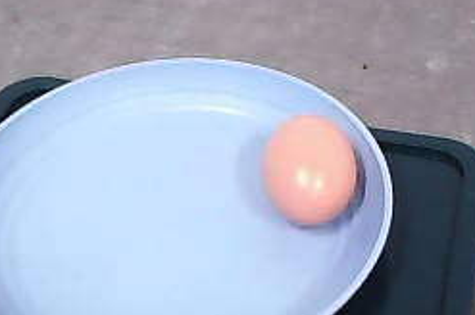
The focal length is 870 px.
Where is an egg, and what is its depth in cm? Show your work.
Position in the image: (312, 171)
Edges: (310, 116), (310, 225)
Size in pixels = 225 - 116 = 109 px
True size: about 5.0 cm
Distance = focal length * true size / size in pixels = 870 * 5.0 / 109 = 39.9 cm
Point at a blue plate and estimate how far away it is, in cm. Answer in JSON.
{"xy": [112, 264], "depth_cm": 39.2}
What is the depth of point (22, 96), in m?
0.485
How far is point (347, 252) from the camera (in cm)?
38.0
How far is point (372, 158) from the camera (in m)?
0.400
